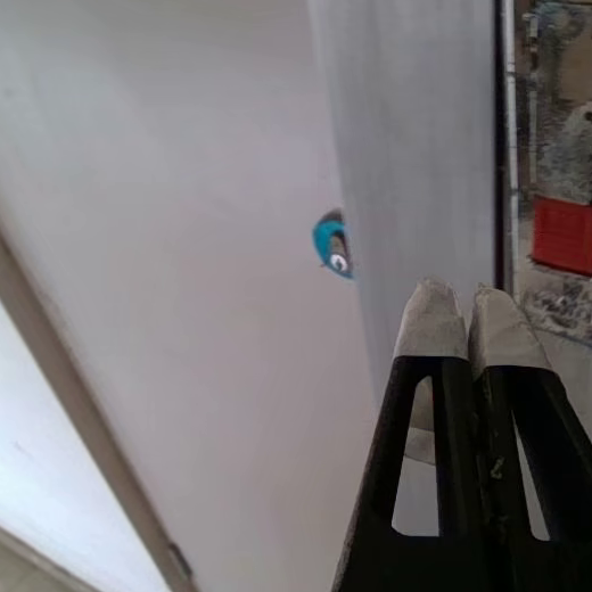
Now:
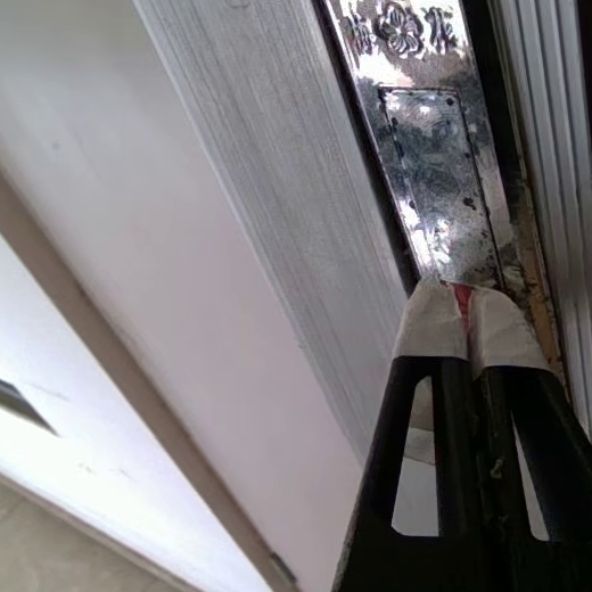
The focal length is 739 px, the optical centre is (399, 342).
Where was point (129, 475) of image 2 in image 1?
[26, 451]
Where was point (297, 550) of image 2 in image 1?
[196, 543]
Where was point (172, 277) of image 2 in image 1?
[113, 243]
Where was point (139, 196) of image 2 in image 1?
[92, 155]
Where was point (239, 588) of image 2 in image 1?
[129, 580]
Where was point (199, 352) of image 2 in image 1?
[129, 325]
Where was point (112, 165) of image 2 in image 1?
[67, 119]
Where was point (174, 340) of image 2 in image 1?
[103, 311]
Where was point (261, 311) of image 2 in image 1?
[205, 286]
